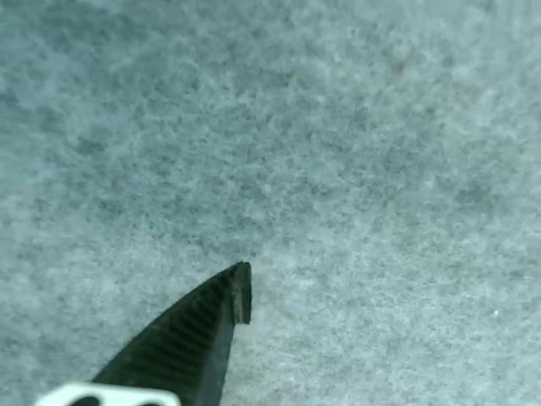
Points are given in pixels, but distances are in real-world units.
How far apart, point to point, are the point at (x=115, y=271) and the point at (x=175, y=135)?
around 5.1 cm
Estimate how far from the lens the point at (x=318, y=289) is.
around 13.3 cm
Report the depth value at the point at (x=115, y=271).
around 12.9 cm
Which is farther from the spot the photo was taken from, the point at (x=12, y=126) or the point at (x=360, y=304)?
the point at (x=360, y=304)
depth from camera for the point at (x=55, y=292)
around 13.1 cm
